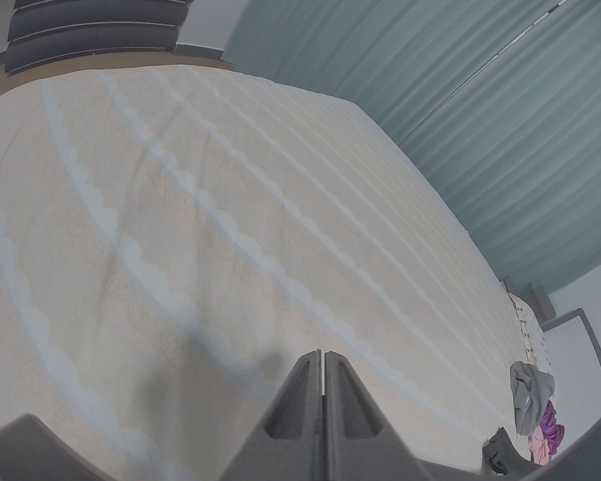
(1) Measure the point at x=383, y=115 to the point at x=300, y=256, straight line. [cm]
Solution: roughly 136.1 cm
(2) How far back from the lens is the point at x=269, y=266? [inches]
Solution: roughly 7.0 in
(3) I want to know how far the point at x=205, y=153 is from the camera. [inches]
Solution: roughly 8.2 in
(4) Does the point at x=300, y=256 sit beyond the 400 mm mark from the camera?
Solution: no
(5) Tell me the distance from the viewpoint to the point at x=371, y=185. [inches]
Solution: roughly 16.0 in
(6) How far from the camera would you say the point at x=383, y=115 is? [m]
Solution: roughly 1.169 m
